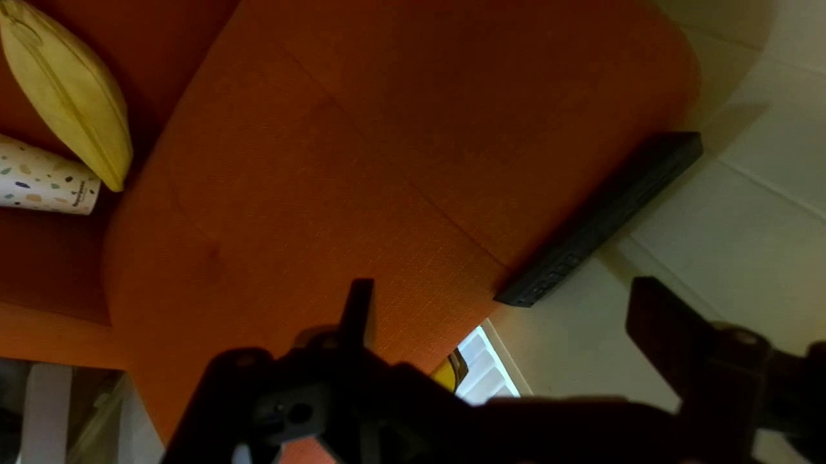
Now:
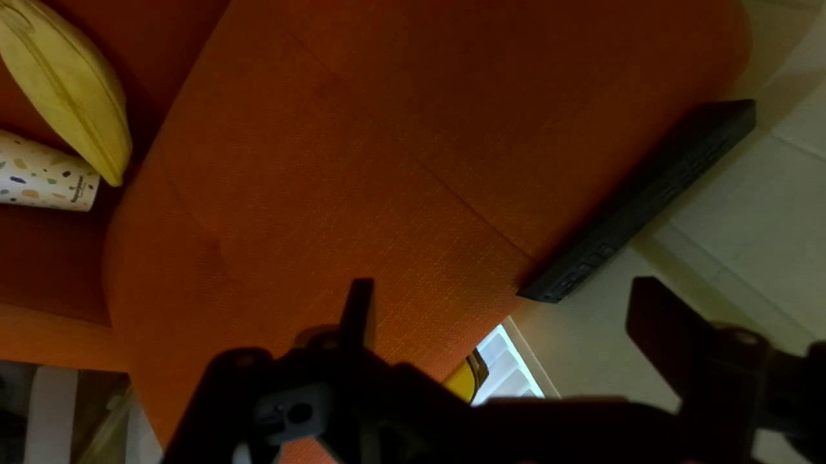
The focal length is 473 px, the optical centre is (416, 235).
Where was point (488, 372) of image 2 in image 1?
[467, 370]
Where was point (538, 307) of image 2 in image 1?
[512, 311]
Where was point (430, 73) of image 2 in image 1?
[417, 98]
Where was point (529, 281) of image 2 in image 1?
[504, 287]
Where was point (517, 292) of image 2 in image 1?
[494, 297]
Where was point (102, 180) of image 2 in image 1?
[103, 186]
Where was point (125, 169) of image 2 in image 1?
[126, 175]
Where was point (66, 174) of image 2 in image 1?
[68, 179]
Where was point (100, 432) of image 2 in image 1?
[87, 431]
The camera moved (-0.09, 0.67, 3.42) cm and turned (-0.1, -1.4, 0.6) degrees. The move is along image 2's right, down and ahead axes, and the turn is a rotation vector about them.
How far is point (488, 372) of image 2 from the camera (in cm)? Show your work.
In image 1: (467, 370)
Lens distortion: small
With the camera's turn undone = (467, 370) rotated by (0.1, 1.4, -0.6) degrees = (480, 369)
Disparity in x = 480 - 488 = -8 px, too small to triangulate
Depth: about 40.1 cm
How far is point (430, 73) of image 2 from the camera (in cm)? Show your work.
In image 1: (417, 98)
Lens distortion: small
With the camera's turn undone = (417, 98) rotated by (0.1, 1.4, -0.6) degrees = (427, 97)
Disparity in y = 97 - 73 = 24 px
Pixels from centre = 97 - 235 = -138 px
Depth = (focal length * move down - pixels from centre * move ahead) / disparity = (473 * 0.67 - (-138) * 3.42) / 24 = (316.91 - (-471.96)) / 24 = 788.87 / 24 = 32.9 cm
